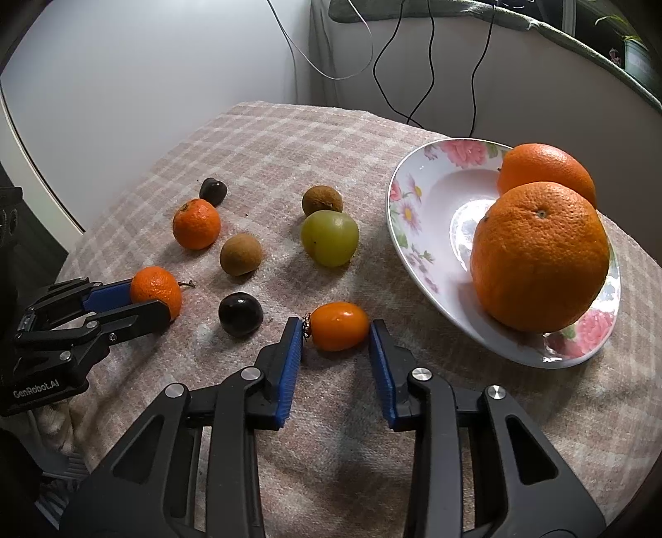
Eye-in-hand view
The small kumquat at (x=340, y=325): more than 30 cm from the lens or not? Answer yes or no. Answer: no
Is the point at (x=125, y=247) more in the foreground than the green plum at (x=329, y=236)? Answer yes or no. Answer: no
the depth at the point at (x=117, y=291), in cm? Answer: 12.7 cm
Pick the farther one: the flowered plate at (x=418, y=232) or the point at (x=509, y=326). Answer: the flowered plate at (x=418, y=232)
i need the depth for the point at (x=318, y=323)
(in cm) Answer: 11.6 cm
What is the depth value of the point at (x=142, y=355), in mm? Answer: 126 mm
